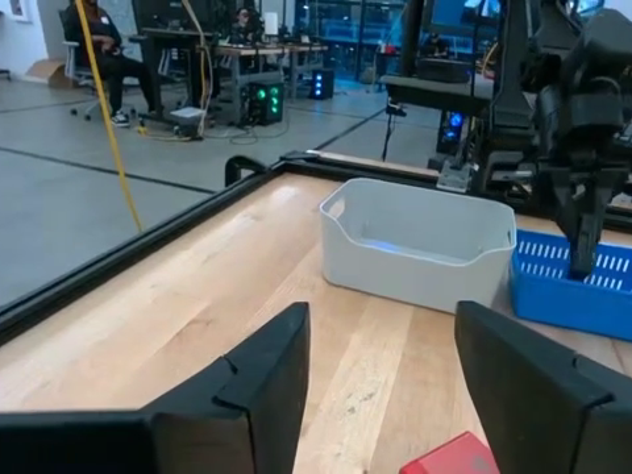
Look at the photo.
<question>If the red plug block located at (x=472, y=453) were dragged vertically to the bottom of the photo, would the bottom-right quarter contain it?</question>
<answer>yes</answer>
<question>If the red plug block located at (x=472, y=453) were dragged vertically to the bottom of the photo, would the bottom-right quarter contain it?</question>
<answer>yes</answer>
